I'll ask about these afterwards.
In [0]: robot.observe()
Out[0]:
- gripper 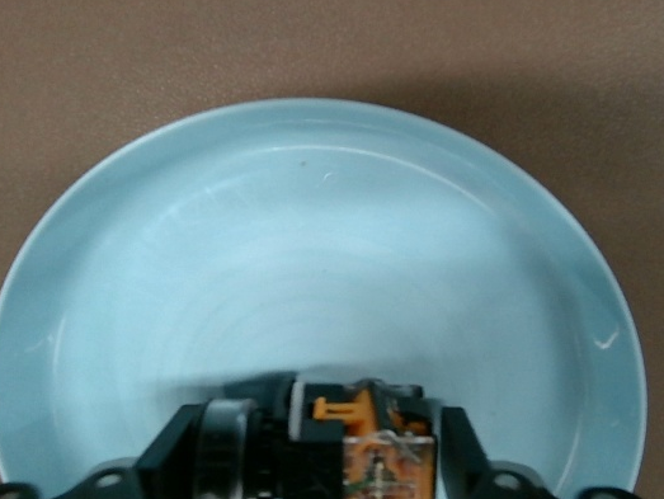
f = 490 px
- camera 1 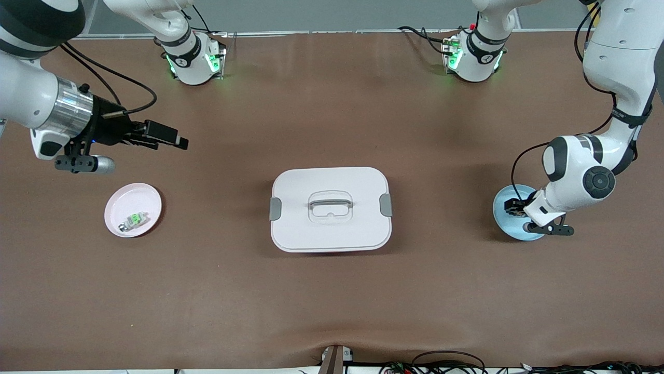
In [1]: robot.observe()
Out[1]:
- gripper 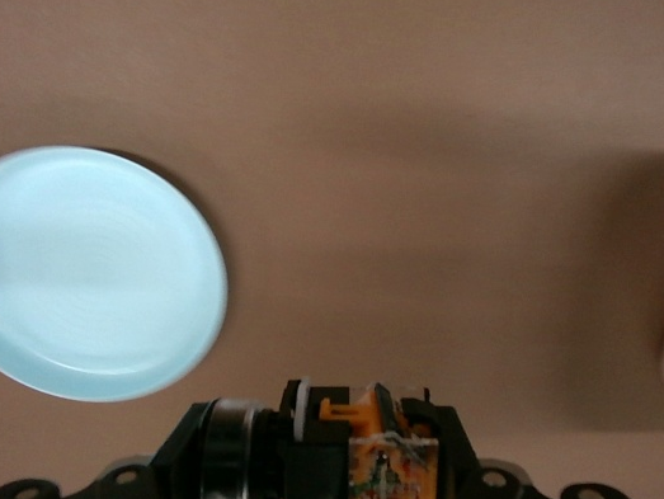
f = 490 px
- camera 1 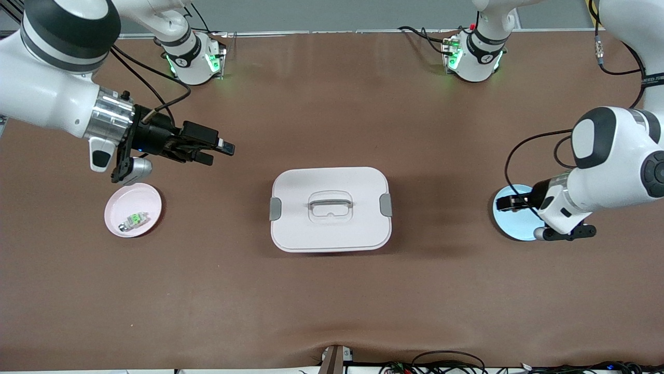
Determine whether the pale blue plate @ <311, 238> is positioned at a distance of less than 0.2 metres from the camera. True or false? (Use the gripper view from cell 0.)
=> true
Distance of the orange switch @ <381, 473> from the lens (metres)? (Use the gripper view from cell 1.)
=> 0.126
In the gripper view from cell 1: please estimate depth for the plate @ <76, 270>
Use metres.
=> 0.354
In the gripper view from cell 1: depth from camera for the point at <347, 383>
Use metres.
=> 0.406
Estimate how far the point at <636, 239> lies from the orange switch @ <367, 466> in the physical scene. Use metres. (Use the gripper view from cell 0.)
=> 0.101
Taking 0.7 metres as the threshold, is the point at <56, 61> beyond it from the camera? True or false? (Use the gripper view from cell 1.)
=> false
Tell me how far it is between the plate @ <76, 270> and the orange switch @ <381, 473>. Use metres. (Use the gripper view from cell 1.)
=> 0.302
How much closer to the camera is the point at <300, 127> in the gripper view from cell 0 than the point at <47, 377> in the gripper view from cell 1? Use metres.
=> 0.241
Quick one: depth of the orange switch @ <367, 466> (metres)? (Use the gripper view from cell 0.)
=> 0.129
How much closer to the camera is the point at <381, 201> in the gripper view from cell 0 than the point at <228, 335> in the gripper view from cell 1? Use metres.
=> 0.247
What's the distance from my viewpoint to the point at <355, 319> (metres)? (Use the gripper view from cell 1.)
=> 0.389
